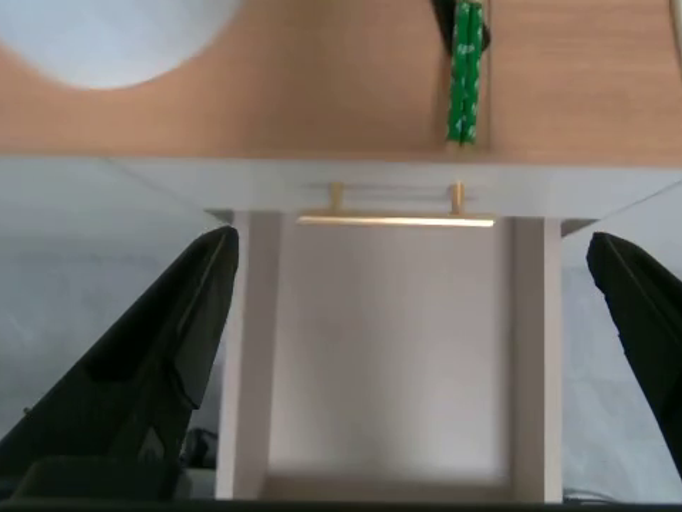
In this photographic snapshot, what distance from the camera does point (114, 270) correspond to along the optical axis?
3.620 ft

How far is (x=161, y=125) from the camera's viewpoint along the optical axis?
10.85 inches

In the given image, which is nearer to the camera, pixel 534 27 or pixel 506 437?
pixel 534 27

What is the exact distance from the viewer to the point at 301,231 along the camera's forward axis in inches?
25.40

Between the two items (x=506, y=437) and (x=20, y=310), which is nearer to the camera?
(x=506, y=437)

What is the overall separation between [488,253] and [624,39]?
0.395m

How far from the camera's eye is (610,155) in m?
0.241

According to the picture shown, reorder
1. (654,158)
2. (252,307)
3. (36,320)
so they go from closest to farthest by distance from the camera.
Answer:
(654,158)
(252,307)
(36,320)

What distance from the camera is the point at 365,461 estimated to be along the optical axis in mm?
640

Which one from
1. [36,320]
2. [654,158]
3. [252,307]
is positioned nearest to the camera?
[654,158]

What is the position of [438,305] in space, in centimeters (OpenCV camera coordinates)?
(13.7, 6.8, 64.1)

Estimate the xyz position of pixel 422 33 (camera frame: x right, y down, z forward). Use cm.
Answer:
(4.8, -12.9, 26.6)

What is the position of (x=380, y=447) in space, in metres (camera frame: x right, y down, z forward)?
(0.055, 0.262, 0.636)

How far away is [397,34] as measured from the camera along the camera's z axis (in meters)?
0.268

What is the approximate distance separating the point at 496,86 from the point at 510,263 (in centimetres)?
40.3

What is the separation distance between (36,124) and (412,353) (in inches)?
19.66

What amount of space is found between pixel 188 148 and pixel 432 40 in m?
0.153

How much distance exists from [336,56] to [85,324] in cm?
104.5

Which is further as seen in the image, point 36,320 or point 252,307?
point 36,320

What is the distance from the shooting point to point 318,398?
2.137 feet

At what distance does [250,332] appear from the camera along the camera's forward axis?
1.815 ft

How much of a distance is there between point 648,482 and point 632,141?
1000 millimetres

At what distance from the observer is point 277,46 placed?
27.4 centimetres
